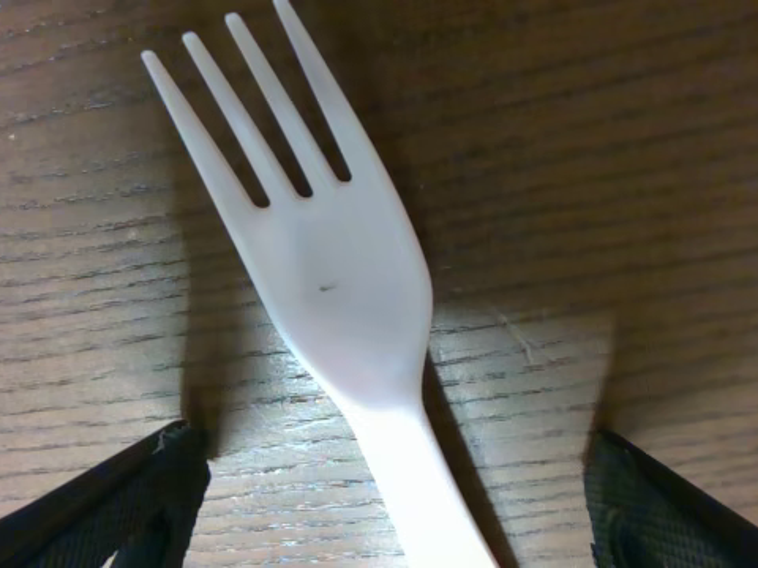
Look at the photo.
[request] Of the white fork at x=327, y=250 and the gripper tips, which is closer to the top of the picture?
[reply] The white fork at x=327, y=250
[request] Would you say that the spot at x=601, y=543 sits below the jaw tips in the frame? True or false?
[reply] True
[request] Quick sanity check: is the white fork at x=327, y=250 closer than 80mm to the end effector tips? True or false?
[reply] True
